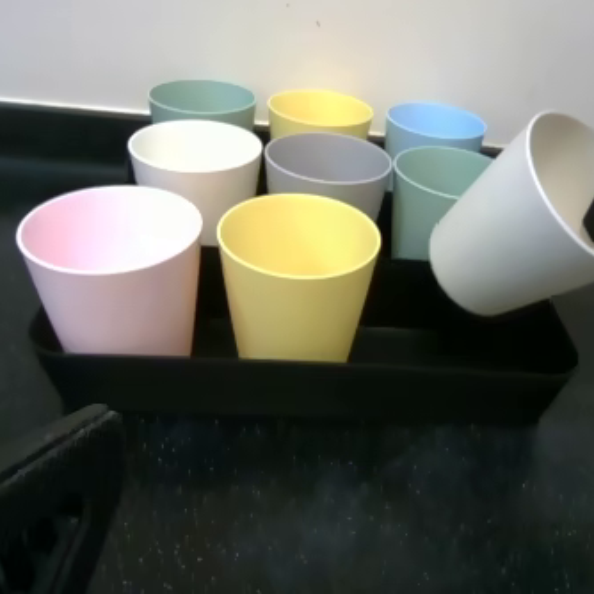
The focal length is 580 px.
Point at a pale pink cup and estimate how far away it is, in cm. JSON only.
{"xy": [105, 239], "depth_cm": 28.8}
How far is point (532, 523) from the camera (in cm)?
26.7
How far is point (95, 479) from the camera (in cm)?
8.8
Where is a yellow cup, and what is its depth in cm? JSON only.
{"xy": [299, 239], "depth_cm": 31.7}
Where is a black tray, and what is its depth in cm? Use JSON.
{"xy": [457, 374], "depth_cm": 28.3}
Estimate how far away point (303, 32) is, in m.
0.49
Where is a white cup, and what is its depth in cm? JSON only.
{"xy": [513, 249], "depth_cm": 24.8}
